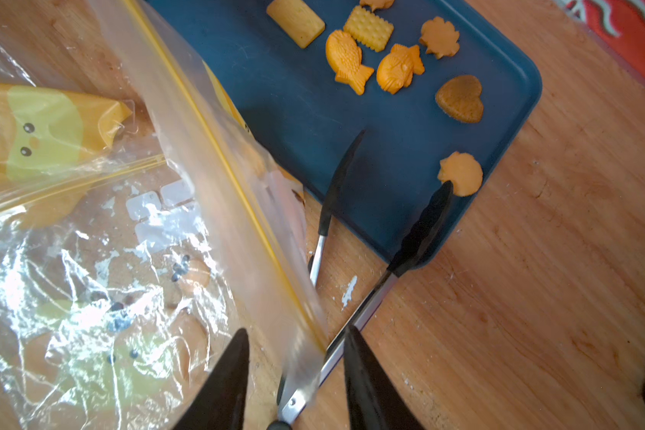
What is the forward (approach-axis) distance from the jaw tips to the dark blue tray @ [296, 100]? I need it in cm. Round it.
21 centimetres

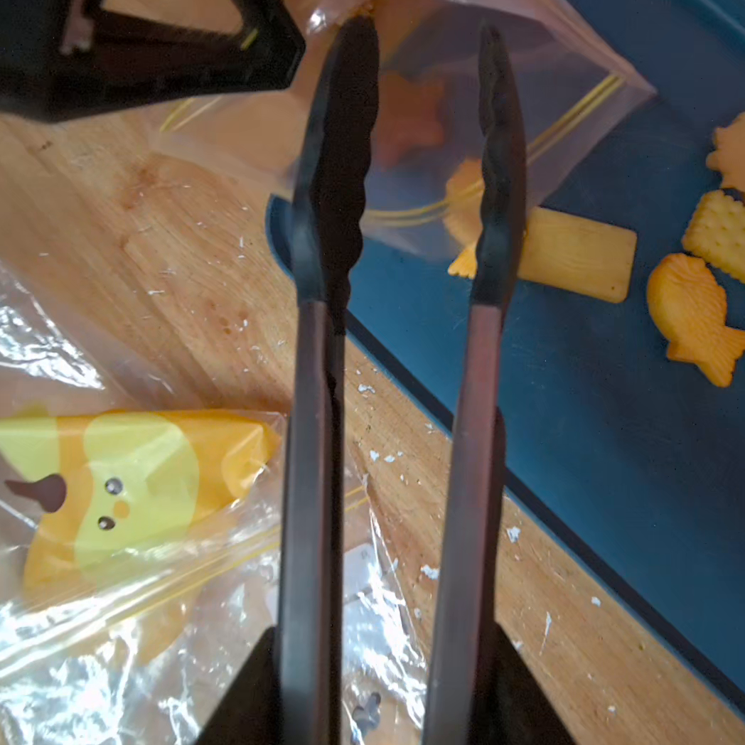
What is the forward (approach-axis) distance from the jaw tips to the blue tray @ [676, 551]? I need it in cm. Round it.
12 centimetres

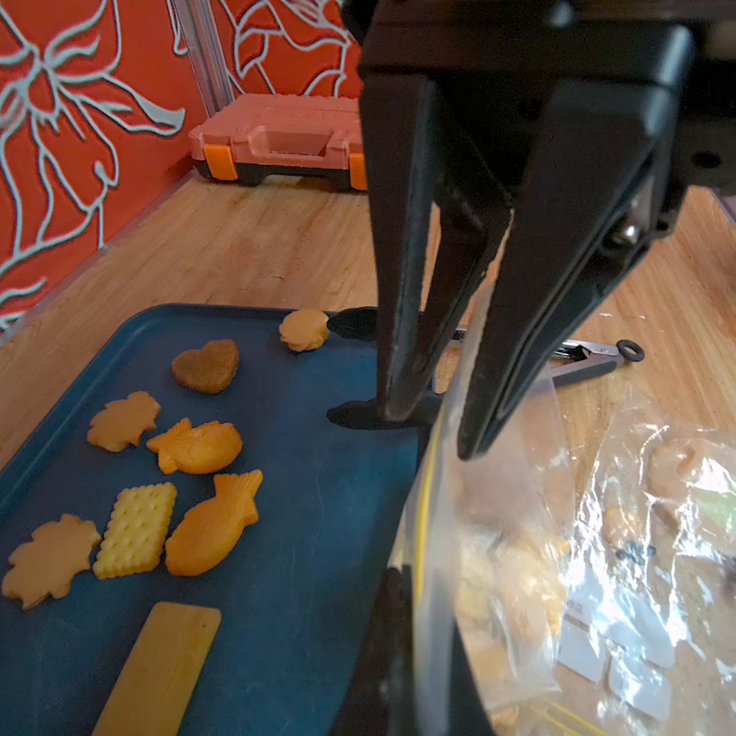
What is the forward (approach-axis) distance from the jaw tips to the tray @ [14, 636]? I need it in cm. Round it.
6 centimetres

